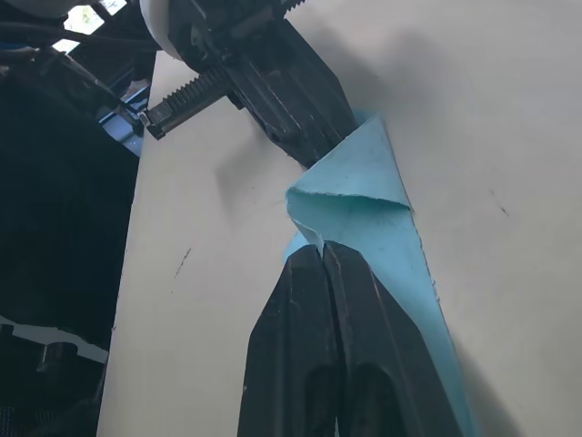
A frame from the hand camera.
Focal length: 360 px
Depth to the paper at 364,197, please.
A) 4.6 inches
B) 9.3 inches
A
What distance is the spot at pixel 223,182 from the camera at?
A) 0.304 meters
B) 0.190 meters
B
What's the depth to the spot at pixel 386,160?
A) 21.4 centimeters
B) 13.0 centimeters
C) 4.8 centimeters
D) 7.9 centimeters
B
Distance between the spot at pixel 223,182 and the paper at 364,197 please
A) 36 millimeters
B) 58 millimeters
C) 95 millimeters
C
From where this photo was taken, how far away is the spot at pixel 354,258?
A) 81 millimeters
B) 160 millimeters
A
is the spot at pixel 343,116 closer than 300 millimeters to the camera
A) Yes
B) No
A
